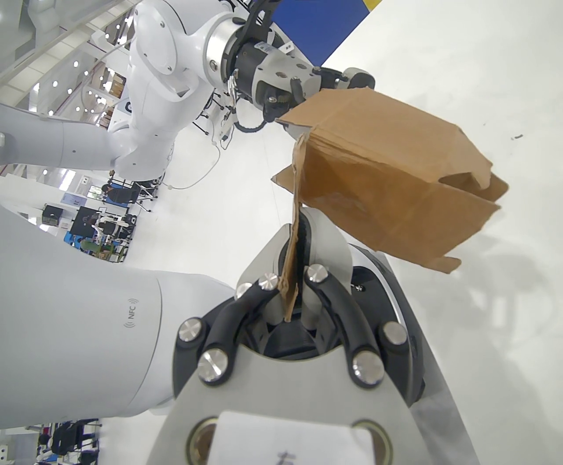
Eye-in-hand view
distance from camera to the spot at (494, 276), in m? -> 0.23 meters
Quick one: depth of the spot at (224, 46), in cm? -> 21 centimeters
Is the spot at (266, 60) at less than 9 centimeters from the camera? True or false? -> False
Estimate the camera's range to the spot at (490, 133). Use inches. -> 10 inches
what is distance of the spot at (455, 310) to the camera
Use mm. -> 241 millimeters
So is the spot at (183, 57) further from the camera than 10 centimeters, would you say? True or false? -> True
